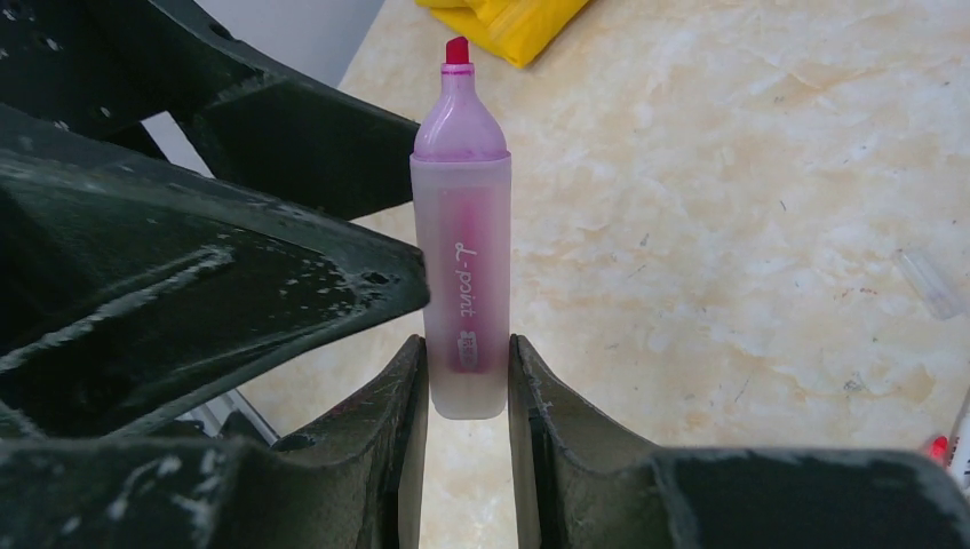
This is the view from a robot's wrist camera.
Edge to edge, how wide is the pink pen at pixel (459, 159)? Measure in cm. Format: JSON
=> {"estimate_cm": 2.2}
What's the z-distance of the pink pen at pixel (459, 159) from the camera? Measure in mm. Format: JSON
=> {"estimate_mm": 109}
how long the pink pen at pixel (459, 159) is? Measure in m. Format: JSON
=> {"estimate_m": 0.097}
